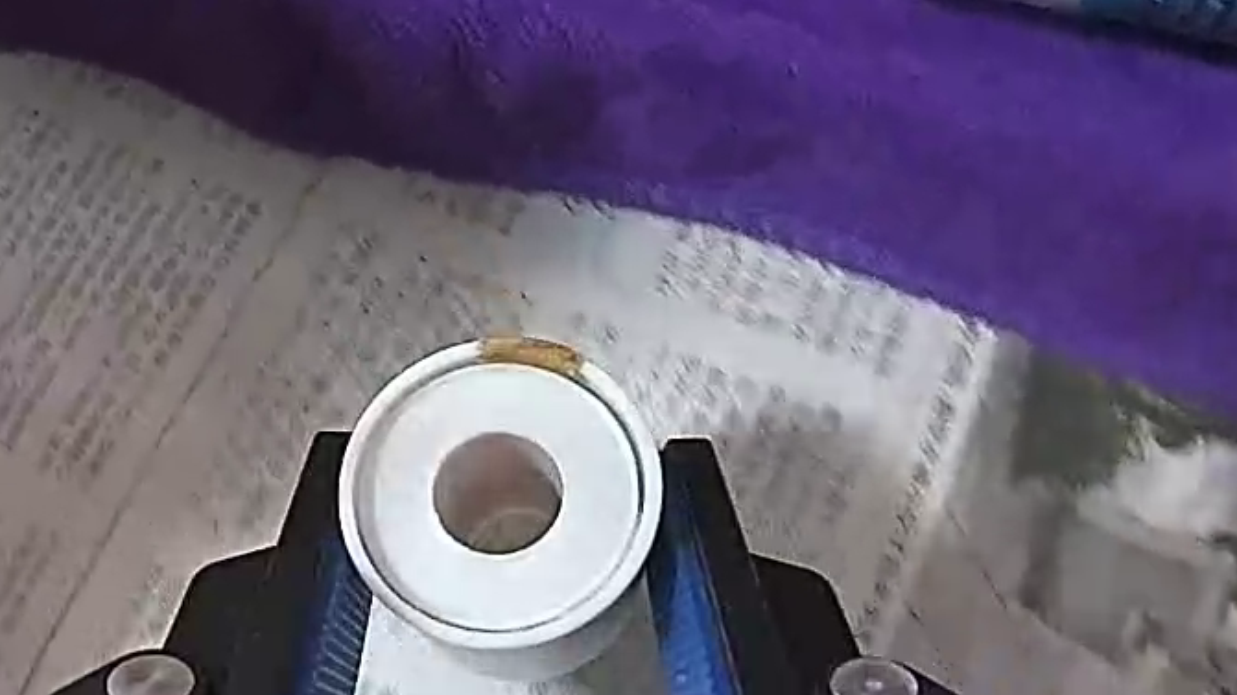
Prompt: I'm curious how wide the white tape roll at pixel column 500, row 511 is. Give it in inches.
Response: Roughly 1.2 in.

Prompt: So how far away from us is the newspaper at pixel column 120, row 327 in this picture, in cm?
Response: The depth is 15.9 cm.

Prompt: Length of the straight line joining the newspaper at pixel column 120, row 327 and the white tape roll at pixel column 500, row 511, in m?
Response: Best guess: 0.078 m.

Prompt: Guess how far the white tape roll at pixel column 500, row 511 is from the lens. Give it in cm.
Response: Estimated at 10.6 cm.

